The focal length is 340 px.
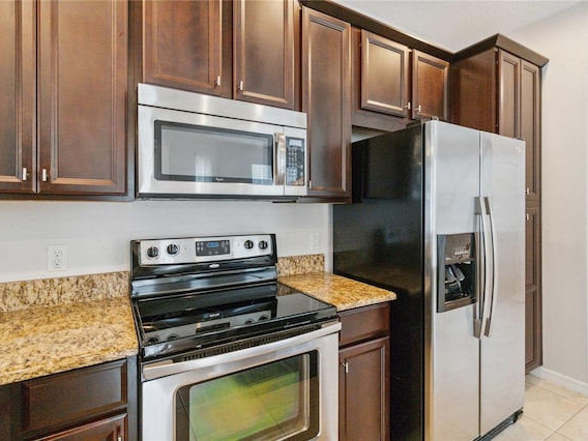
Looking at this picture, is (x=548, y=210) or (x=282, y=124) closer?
(x=282, y=124)

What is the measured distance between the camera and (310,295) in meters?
1.66

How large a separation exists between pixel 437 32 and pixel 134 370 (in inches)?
116

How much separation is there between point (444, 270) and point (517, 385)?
1038mm

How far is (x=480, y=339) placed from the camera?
1790mm

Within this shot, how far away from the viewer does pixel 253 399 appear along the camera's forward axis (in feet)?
4.31

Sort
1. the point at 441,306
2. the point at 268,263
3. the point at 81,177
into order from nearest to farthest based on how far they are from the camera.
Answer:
1. the point at 81,177
2. the point at 441,306
3. the point at 268,263

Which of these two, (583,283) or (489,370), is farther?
(583,283)

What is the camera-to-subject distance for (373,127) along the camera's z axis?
206cm

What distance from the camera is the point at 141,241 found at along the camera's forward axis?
1.61 m

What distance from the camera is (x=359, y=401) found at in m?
1.60

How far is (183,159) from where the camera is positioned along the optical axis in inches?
55.5

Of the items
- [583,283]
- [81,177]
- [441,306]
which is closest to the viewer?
[81,177]

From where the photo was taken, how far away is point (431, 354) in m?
1.60

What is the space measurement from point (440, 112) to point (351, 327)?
165 cm

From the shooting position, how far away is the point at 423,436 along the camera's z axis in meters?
1.63

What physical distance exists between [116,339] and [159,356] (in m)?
0.16

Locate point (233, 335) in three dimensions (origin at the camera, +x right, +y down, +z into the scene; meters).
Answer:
(-0.22, 0.42, 1.21)

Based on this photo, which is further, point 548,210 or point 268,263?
point 548,210

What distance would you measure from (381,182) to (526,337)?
5.63 feet

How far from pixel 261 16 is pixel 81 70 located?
33.4 inches

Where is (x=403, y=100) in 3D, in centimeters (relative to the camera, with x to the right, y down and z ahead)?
(70, -77, 215)

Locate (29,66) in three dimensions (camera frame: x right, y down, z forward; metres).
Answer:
(-0.92, -0.53, 1.16)
